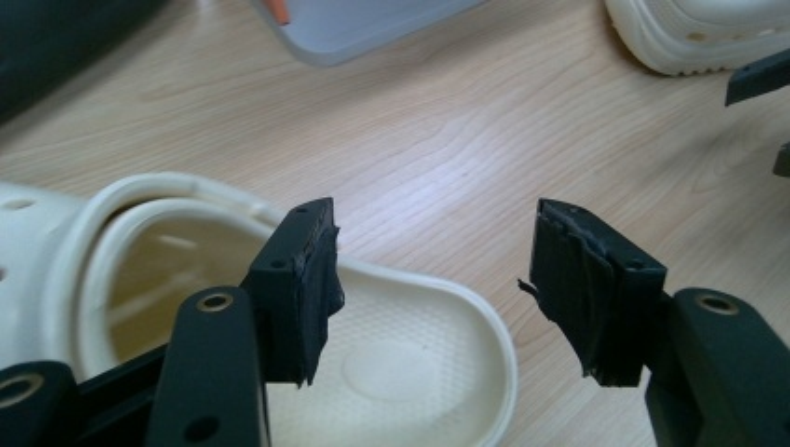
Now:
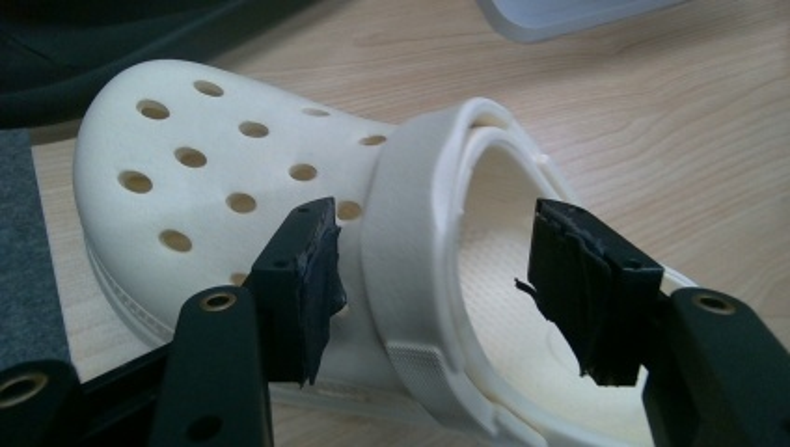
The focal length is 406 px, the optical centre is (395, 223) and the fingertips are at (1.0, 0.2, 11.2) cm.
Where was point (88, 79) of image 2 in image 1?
out of view
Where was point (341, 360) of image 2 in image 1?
out of view
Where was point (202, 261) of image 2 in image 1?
out of view
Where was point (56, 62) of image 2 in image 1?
out of view
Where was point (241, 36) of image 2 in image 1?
[1, 113]
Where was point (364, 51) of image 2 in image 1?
[154, 105]
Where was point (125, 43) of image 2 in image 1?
out of view
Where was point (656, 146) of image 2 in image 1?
[471, 144]
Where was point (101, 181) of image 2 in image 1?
out of view
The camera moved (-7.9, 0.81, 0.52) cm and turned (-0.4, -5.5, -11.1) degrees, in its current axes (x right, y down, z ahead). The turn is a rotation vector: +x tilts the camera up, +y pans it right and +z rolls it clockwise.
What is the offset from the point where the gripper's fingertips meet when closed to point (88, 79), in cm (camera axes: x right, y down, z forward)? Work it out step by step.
Same point in image 1: out of view, so can't triangulate
Depth by eye ≈ 17.3 cm
Right of the camera = (x - centre x) * depth / focal length = (88 - 395) * 17.3 / 406 = -13.1 cm
Down from the camera = (y - centre y) * depth / focal length = (79 - 223) * 17.3 / 406 = -6.1 cm
Offset = (right, down, depth) - fingertips = (-13.1, -6.1, 17.3) - (1.0, 0.2, 11.2) = (-14.1, -6.3, 6.1) cm
Between the fingers? no
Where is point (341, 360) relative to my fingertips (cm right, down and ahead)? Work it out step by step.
Same point in image 1: out of view, so can't triangulate
Depth by eye ≈ 11.0 cm
Right of the camera = (x - centre x) * depth / focal length = (341 - 395) * 11.0 / 406 = -1.5 cm
Down from the camera = (y - centre y) * depth / focal length = (360 - 223) * 11.0 / 406 = 3.7 cm
Offset = (right, down, depth) - fingertips = (-1.5, 3.7, 11.0) - (1.0, 0.2, 11.2) = (-2.5, 3.5, -0.2) cm
Between the fingers? no
